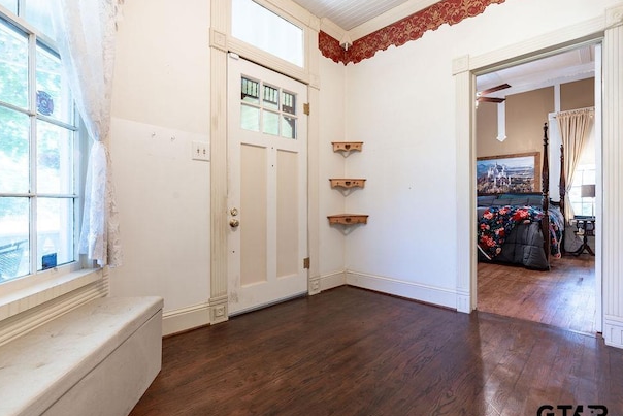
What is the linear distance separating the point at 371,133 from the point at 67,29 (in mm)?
2525

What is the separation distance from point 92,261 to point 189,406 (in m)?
0.94

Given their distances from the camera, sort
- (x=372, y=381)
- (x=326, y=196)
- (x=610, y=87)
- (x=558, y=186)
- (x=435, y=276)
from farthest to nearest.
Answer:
(x=558, y=186)
(x=326, y=196)
(x=435, y=276)
(x=610, y=87)
(x=372, y=381)

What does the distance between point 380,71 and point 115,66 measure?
238cm

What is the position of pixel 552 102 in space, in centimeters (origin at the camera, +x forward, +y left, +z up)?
(555, -456, 200)

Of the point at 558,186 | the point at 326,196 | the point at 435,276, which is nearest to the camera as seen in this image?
the point at 435,276

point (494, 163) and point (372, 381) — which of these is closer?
point (372, 381)

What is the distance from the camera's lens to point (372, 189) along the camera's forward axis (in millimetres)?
3131

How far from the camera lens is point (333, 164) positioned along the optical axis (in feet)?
10.6

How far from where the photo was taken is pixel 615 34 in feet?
6.12

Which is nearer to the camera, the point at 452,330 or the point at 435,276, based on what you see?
the point at 452,330

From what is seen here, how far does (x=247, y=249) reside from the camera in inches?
97.9

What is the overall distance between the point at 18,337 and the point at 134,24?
1835 millimetres

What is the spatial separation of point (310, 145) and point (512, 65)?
181cm

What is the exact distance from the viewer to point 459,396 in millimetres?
1404

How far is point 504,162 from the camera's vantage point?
19.8 ft

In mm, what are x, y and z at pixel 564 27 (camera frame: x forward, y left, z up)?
(2049, -1776, 1268)

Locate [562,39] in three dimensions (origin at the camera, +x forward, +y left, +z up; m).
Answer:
(2.05, -1.76, 1.18)

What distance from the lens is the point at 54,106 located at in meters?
1.45

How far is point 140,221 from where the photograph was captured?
6.26 feet

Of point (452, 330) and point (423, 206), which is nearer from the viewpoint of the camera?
point (452, 330)

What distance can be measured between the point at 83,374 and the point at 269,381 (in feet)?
2.78

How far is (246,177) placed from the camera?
2.48 metres
